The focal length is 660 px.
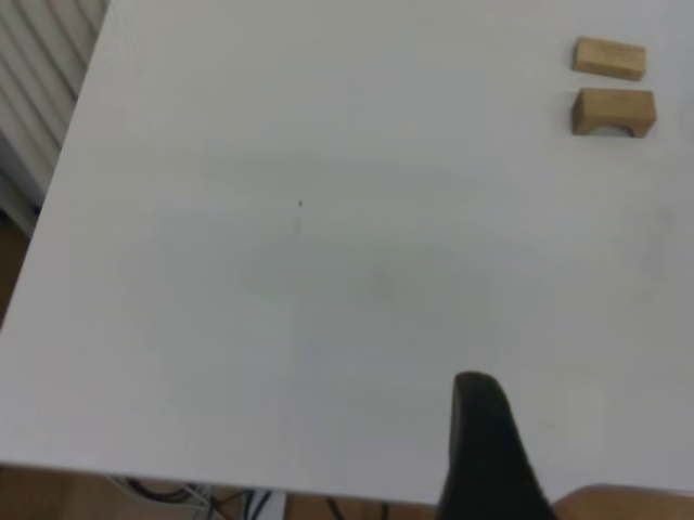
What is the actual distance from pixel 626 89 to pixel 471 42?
0.493ft

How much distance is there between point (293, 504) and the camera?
1312 mm

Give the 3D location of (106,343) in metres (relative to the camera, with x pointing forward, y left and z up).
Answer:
(0.524, 0.194, -0.060)

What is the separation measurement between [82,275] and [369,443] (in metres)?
0.270

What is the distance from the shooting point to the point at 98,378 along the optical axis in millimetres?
512

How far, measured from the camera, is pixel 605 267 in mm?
544

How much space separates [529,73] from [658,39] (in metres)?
0.131

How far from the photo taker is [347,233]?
0.560 meters

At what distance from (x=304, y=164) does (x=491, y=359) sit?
0.234 metres

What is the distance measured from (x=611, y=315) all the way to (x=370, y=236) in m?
0.202

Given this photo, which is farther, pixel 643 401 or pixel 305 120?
pixel 305 120

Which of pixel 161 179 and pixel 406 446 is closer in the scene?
pixel 406 446

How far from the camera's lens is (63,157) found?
0.595m

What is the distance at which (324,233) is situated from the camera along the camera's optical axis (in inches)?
22.07

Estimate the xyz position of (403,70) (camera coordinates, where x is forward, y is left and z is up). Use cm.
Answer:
(62.9, -4.7, 18.7)

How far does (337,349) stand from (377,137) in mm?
202

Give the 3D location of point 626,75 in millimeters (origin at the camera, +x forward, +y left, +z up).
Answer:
(609, -247, 176)

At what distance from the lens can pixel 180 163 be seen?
1.940 ft

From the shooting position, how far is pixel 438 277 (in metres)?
0.543

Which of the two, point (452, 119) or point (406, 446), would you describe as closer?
point (406, 446)

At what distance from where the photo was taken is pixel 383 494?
47.6 cm
